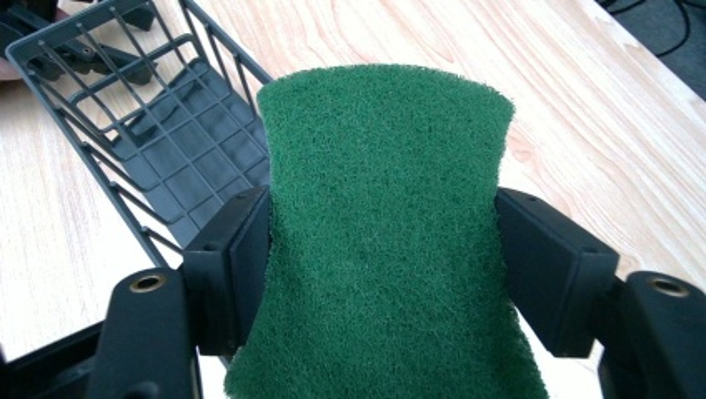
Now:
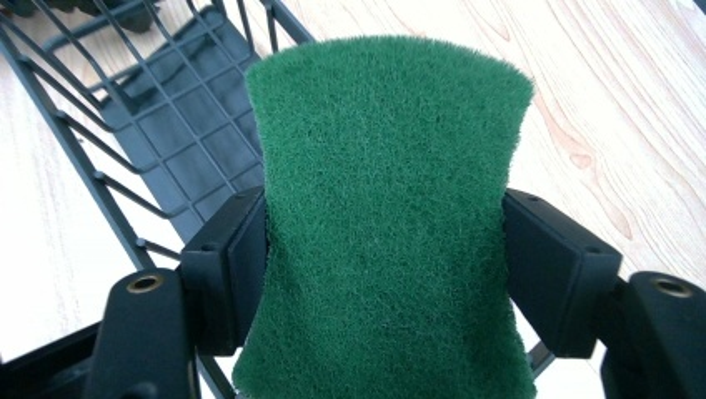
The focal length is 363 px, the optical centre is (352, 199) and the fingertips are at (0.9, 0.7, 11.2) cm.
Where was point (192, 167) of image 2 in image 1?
[186, 183]
